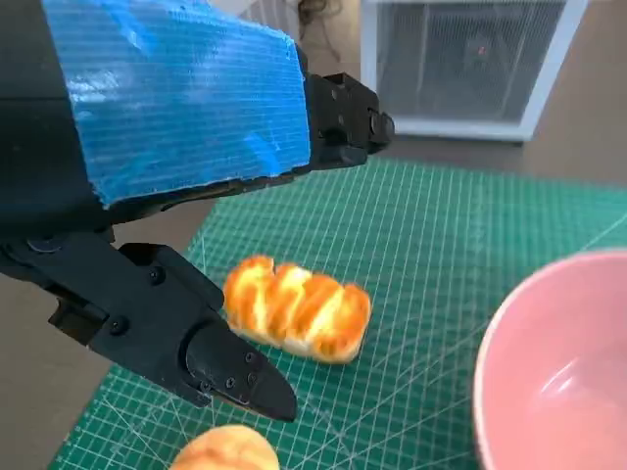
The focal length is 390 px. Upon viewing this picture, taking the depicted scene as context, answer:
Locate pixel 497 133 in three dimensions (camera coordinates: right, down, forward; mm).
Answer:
(668, -375, 1380)

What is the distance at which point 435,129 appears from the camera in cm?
144.7

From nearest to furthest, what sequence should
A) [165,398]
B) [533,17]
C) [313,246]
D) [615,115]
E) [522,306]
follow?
[522,306] < [165,398] < [313,246] < [533,17] < [615,115]

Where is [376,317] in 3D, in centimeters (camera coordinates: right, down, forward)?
(5.1, 6.4, 30.7)

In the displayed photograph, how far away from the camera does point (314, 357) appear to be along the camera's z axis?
10.90 inches

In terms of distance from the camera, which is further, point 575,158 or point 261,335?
point 575,158

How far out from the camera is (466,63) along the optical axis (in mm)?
1354

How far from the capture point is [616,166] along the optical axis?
131.7 cm

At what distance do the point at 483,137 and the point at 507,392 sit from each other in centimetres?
137.6

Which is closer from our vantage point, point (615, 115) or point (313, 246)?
point (313, 246)

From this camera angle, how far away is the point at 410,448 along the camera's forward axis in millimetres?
245

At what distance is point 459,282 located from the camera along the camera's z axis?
12.60 inches

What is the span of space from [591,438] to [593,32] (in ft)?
7.815

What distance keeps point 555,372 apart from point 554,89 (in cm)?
178.9

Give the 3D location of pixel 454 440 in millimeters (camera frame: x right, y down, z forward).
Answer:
(92, 131, 246)

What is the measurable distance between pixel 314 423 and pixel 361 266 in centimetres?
13.5

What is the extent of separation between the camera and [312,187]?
40.9cm

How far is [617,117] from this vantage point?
1478mm

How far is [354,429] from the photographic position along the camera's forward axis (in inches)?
10.06

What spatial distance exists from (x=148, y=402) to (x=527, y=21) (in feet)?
4.656

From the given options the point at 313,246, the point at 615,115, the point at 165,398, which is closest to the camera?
the point at 165,398

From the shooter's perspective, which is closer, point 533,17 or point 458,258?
point 458,258

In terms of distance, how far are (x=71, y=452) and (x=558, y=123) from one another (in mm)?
1770
